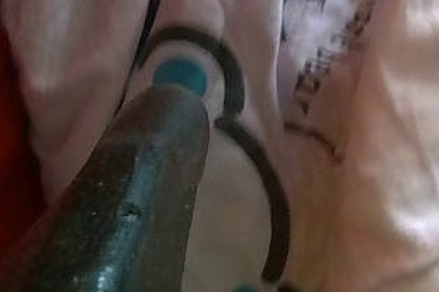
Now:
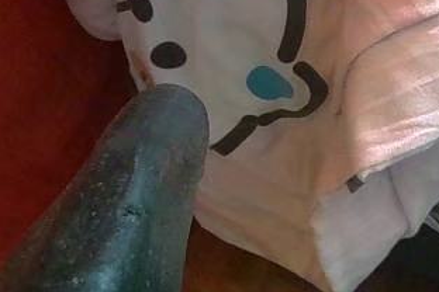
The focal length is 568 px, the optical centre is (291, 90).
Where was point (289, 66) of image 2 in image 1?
[273, 287]
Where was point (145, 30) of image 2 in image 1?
hidden
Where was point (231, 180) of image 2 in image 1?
out of view
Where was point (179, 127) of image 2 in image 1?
on the gripper
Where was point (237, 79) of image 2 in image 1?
out of view
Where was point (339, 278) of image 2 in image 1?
out of view
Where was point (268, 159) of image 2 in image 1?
out of view
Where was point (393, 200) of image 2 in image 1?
out of view
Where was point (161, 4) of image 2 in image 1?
hidden
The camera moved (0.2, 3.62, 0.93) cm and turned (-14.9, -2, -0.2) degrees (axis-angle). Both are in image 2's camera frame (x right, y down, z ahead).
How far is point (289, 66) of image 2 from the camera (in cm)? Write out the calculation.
Match in image 1: (273, 287)
Lens distortion: small
With the camera's turn undone = (273, 287) rotated by (14.9, 2, 0.2) degrees = (293, 132)
Disparity in y = 132 − 66 = 66 px
Pixels from centre = 132 − 90 = 42 px
Depth = (focal length × move down − pixels from centre × move ahead) / disparity = (568 × 3.62 − 42 × 0.93) / 66 = (2056.16 − 39.06) / 66 = 2017.1 / 66 = 30.6 cm
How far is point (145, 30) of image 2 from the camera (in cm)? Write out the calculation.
Match in image 1: hidden, so can't triangulate
Depth by eye ≈ 32.9 cm
